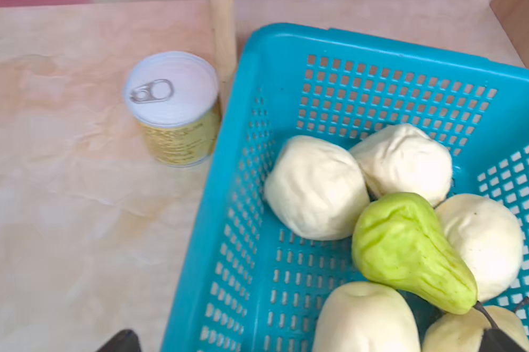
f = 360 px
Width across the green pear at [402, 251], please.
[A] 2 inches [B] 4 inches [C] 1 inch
[A]

